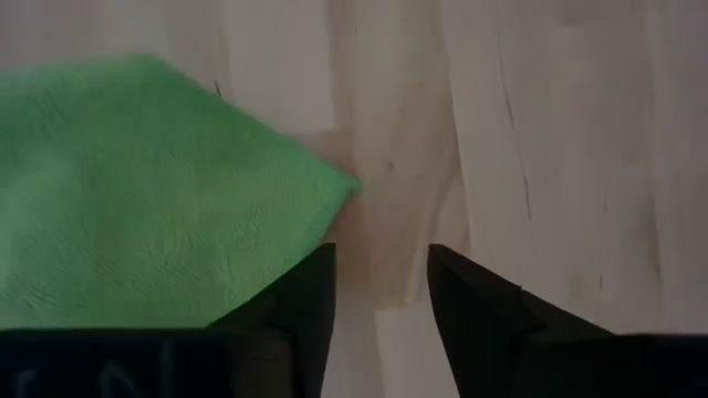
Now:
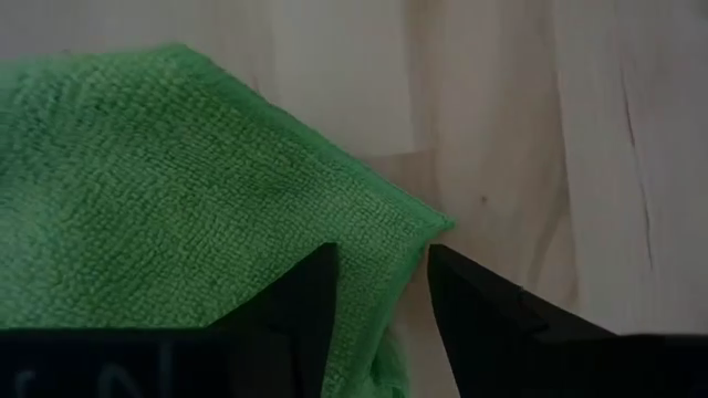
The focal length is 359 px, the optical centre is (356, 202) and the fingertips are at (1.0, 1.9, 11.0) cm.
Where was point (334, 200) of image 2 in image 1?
[270, 168]
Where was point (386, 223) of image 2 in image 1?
[312, 185]
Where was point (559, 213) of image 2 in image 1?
[451, 176]
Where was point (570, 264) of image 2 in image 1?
[462, 217]
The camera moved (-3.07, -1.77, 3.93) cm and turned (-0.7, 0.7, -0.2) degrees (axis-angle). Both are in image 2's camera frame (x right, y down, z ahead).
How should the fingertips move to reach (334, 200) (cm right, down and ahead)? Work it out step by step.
Same point in image 1: (270, 168)
Lens distortion: small
Without the rotation = (270, 168) rotated by (0.7, -0.7, 0.2) degrees = (265, 163)
Disparity in x = 265 − 334 = -69 px
Pixels from centre = 265 − 356 = -91 px
Depth = (focal length × move right − pixels from centre × move ahead) ÷ disparity = (359 × (-3.07) − (-91) × 3.93) ÷ (-69) = (-1102.13 − (-357.63)) ÷ (-69) = -744.5 ÷ (-69) = 10.8 cm
Right of the camera = (x − centre x) × depth ÷ focal length = (334 − 356) × 10.8 ÷ 359 = -0.7 cm
Down from the camera = (y − centre y) × depth ÷ focal length = (200 − 202) × 10.8 ÷ 359 = -0.1 cm
From the fingertips = (right, down, depth) − fingertips = (-0.7, -0.1, 10.8) − (1.0, 1.9, 11.0) = (-1.7, -2.0, -0.2) cm
Between the fingers? no
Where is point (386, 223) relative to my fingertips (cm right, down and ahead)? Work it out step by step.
Same point in image 1: (312, 185)
Lens distortion: small
Without the rotation = (312, 185) rotated by (0.7, -0.7, 0.2) degrees = (308, 180)
Disparity in x = 308 − 386 = -78 px
Pixels from centre = 308 − 356 = -48 px
Depth = (focal length × move right − pixels from centre × move ahead) ÷ disparity = (359 × (-3.07) − (-48) × 3.93) ÷ (-78) = (-1102.13 − (-188.64)) ÷ (-78) = -913.49 ÷ (-78) = 11.7 cm
Right of the camera = (x − centre x) × depth ÷ focal length = (386 − 356) × 11.7 ÷ 359 = 1.0 cm
Down from the camera = (y − centre y) × depth ÷ focal length = (223 − 202) × 11.7 ÷ 359 = 0.7 cm
From the fingertips = (right, down, depth) − fingertips = (1.0, 0.7, 11.7) − (1.0, 1.9, 11.0) = (0.0, -1.2, 0.7) cm
Between the fingers? maybe
